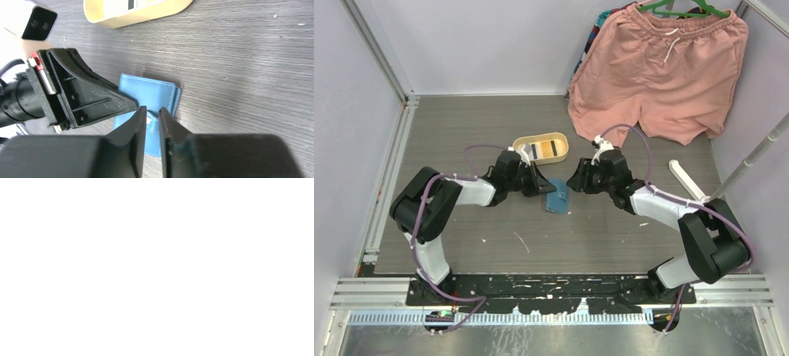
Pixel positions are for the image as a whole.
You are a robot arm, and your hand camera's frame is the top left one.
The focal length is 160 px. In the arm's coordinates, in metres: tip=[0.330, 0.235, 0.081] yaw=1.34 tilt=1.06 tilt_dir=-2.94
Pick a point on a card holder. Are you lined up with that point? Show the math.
Card holder: pixel (153, 93)
Spot straight below the gripper: (185, 106)
Error right in the image ≈ -0.029 m
Error up in the image ≈ 0.018 m
Image right, in the arm's axes = (cos(yaw), sin(yaw)) = (cos(1.34), sin(1.34)) = (0.229, 0.973)
Image up, in the arm's axes = (-sin(yaw), cos(yaw)) = (-0.973, 0.229)
Move = error right × image right + error up × image up = -0.029 × (0.229, 0.973) + 0.018 × (-0.973, 0.229) = (-0.024, -0.024) m
Target = tip + move = (0.330, 0.235) + (-0.024, -0.024) = (0.306, 0.211) m
Distance to move = √((-0.024)² + (-0.024)²) = 0.034 m
Lined up (within 0.02 m)? 0.034 ≥ 0.02, so no
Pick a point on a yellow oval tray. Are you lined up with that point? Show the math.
Yellow oval tray: pixel (141, 17)
Spot straight below the gripper: (185, 106)
Error right in the image ≈ -0.049 m
Error up in the image ≈ 0.121 m
Image right, in the arm's axes = (cos(yaw), sin(yaw)) = (cos(1.34), sin(1.34)) = (0.229, 0.973)
Image up, in the arm's axes = (-sin(yaw), cos(yaw)) = (-0.973, 0.229)
Move = error right × image right + error up × image up = -0.049 × (0.229, 0.973) + 0.121 × (-0.973, 0.229) = (-0.129, -0.020) m
Target = tip + move = (0.330, 0.235) + (-0.129, -0.020) = (0.201, 0.215) m
Distance to move = √((-0.129)² + (-0.020)²) = 0.131 m
Lined up (within 0.02 m)? 0.131 ≥ 0.02, so no
